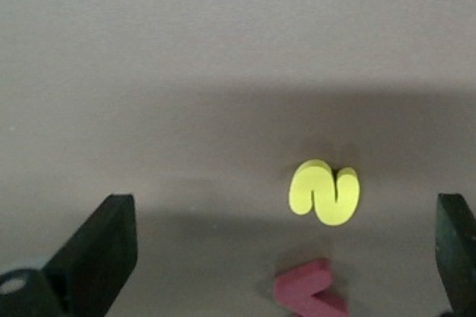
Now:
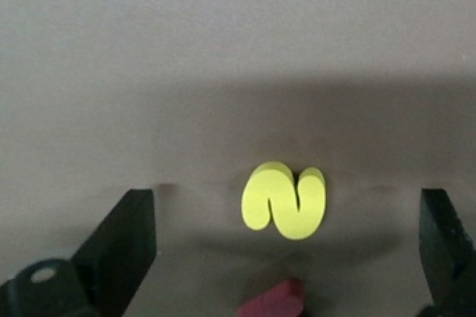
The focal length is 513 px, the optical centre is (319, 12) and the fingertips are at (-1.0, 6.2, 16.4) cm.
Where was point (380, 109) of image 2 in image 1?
[408, 123]
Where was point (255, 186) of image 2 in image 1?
[301, 178]
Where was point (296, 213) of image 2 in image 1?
[334, 204]
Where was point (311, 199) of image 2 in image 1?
[347, 193]
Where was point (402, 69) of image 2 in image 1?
[430, 91]
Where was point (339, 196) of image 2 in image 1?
[369, 193]
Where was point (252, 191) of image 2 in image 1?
[298, 183]
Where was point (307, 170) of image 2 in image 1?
[344, 169]
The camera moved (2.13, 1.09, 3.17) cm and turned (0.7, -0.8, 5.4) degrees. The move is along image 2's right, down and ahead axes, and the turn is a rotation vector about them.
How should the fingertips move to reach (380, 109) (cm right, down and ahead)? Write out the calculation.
Match in image 1: (408, 123)
Lens distortion: small
With the camera's turn undone = (408, 123) rotated by (-0.7, 0.8, -5.4) degrees = (426, 121)
Parallax in x = 426 − 380 = 46 px
Pixels from centre = 426 − 319 = 107 px
Depth = (focal length × move right − pixels from centre × move ahead) ÷ parallax = (513 × 2.13 − 107 × 3.17) ÷ 46 = (1092.69 − 339.19) ÷ 46 = 753.5 ÷ 46 = 16.4 cm
Right of the camera = (x − centre x) × depth ÷ focal length = (380 − 319) × 16.4 ÷ 513 = 2.0 cm
Down from the camera = (y − centre y) × depth ÷ focal length = (109 − 12) × 16.4 ÷ 513 = 3.1 cm
From the fingertips = (right, down, depth) − fingertips = (2.0, 3.1, 16.4) − (-1.0, 6.2, 16.4) = (3.0, -3.1, 0.0) cm
Between the fingers? no
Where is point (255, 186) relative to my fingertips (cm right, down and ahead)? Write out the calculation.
Match in image 1: (301, 178)
Lens distortion: small
With the camera's turn undone = (301, 178) rotated by (-0.7, 0.8, -5.4) degrees = (324, 186)
Parallax in x = 324 − 255 = 69 px
Pixels from centre = 324 − 319 = 5 px
Depth = (focal length × move right − pixels from centre × move ahead) ÷ parallax = (513 × 2.13 − 5 × 3.17) ÷ 69 = (1092.69 − 15.85) ÷ 69 = 1076.84 ÷ 69 = 15.6 cm
Right of the camera = (x − centre x) × depth ÷ focal length = (255 − 319) × 15.6 ÷ 513 = -1.9 cm
Down from the camera = (y − centre y) × depth ÷ focal length = (186 − 12) × 15.6 ÷ 513 = 5.3 cm
From the fingertips = (right, down, depth) − fingertips = (-1.9, 5.3, 15.6) − (-1.0, 6.2, 16.4) = (-0.9, -0.9, -0.8) cm
Between the fingers? maybe
